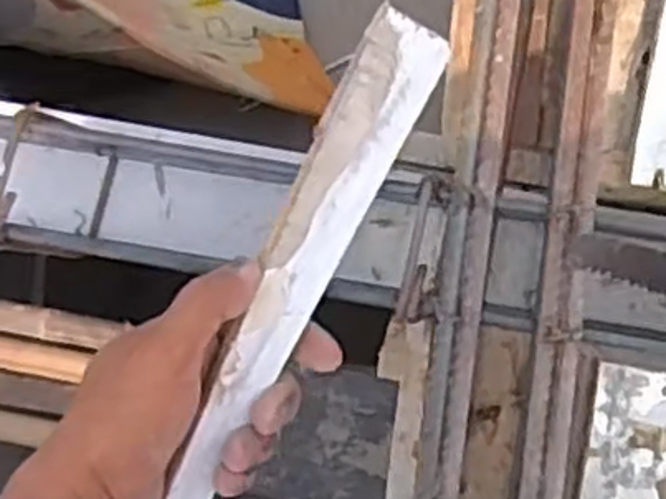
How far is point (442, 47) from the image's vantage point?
0.484 metres

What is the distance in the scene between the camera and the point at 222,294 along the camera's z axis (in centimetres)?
46.8

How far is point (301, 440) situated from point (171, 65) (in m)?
1.349

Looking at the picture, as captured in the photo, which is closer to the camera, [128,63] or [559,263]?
[559,263]

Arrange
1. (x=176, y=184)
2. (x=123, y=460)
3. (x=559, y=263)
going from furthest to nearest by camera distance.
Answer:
(x=176, y=184) > (x=559, y=263) > (x=123, y=460)

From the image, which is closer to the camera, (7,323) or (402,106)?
(402,106)

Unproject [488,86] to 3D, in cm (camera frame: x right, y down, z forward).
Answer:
(7.1, -7.5, 48.5)

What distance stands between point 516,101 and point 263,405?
0.231 meters

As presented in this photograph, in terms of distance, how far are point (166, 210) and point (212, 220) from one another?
2.8cm

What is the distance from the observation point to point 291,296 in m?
0.491

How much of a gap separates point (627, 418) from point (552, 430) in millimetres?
39

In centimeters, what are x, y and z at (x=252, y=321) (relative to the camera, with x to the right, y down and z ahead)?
(-3.7, 3.3, 48.4)

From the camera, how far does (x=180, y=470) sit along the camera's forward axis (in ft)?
1.611

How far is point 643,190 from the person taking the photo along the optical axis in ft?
1.655

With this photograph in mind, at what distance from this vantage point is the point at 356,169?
1.598 feet

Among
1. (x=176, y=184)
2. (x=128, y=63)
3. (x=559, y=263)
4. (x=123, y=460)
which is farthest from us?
(x=128, y=63)

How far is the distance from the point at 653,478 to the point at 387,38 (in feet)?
0.782

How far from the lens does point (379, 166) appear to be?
0.491m

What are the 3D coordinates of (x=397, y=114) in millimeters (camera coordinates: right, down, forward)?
(30, -62, 488)

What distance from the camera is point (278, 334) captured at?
0.493 meters

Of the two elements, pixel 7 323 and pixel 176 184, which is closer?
pixel 176 184

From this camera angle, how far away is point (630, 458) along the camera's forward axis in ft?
1.628

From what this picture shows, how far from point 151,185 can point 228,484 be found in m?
0.212
